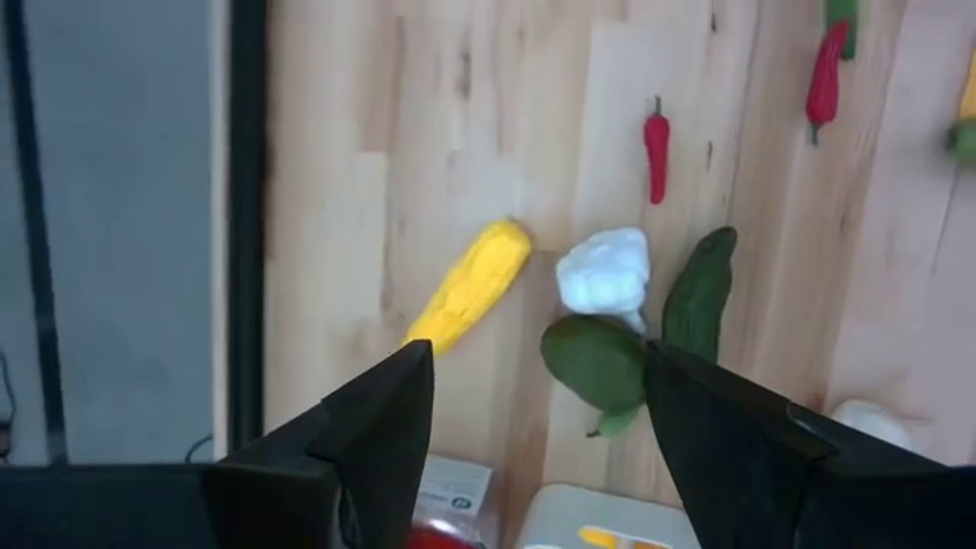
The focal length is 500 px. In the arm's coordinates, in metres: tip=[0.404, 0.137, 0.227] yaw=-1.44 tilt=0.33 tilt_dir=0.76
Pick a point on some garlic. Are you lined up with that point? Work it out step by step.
Garlic: pixel (604, 267)
Spot straight below the gripper: (573, 287)
Gap right in the picture ≈ 0.018 m
Gap up in the picture ≈ 0.011 m
Picture right, in the arm's axes = (cos(yaw), sin(yaw)) = (cos(-1.44), sin(-1.44)) = (0.130, -0.991)
Picture up, in the arm's axes = (-sin(yaw), cos(yaw)) = (0.991, 0.130)
Move = gap right * picture right + gap up * picture up = 0.018 * (0.130, -0.991) + 0.011 * (0.991, 0.130) = (0.013, -0.016) m
Target = tip + move = (0.404, 0.137) + (0.013, -0.016) = (0.417, 0.121) m
Distance to move = sqrt(0.013^2 + (-0.016)^2) = 0.021 m
Lined up (within 0.02 m)? 0.021 >= 0.02, so no
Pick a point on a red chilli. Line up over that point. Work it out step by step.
Red chilli: pixel (656, 124)
Spot straight below the gripper: (573, 287)
Gap right in the picture ≈ 0.048 m
Gap up in the picture ≈ 0.098 m
Picture right, in the arm's axes = (cos(yaw), sin(yaw)) = (cos(-1.44), sin(-1.44)) = (0.130, -0.991)
Picture up, in the arm's axes = (-sin(yaw), cos(yaw)) = (0.991, 0.130)
Move = gap right * picture right + gap up * picture up = 0.048 * (0.130, -0.991) + 0.098 * (0.991, 0.130) = (0.103, -0.035) m
Target = tip + move = (0.404, 0.137) + (0.103, -0.035) = (0.507, 0.102) m
Distance to move = sqrt(0.103^2 + (-0.035)^2) = 0.109 m
Lined up before the move (within 0.02 m)? 0.109 >= 0.02, so no
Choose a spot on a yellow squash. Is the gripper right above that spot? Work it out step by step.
Yellow squash: pixel (482, 273)
Spot straight below the gripper: (573, 287)
Gap right in the picture ≈ -0.057 m
Gap up in the picture ≈ 0.006 m
Picture right, in the arm's axes = (cos(yaw), sin(yaw)) = (cos(-1.44), sin(-1.44)) = (0.130, -0.991)
Picture up, in the arm's axes = (-sin(yaw), cos(yaw)) = (0.991, 0.130)
Move = gap right * picture right + gap up * picture up = -0.057 * (0.130, -0.991) + 0.006 * (0.991, 0.130) = (-0.001, 0.057) m
Target = tip + move = (0.404, 0.137) + (-0.001, 0.057) = (0.403, 0.194) m
Distance to move = sqrt((-0.001)^2 + 0.057^2) = 0.057 m
Lined up (within 0.02 m)? 0.057 >= 0.02, so no
